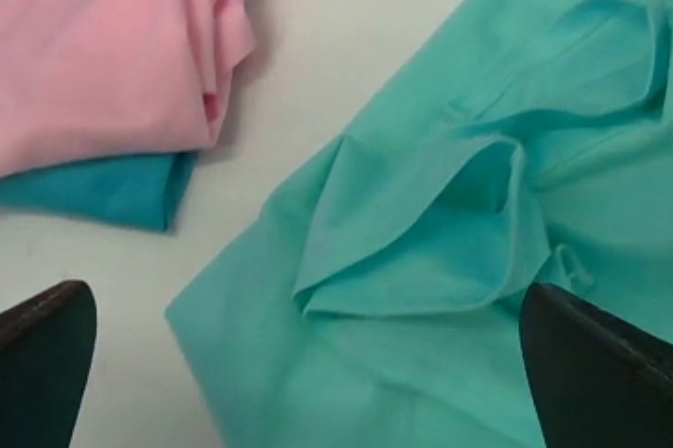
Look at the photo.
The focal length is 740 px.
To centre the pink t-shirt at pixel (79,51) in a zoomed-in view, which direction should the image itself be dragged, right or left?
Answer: Right
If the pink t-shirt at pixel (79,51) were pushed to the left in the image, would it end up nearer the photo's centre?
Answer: No
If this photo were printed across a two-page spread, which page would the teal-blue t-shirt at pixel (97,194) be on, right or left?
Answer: Left
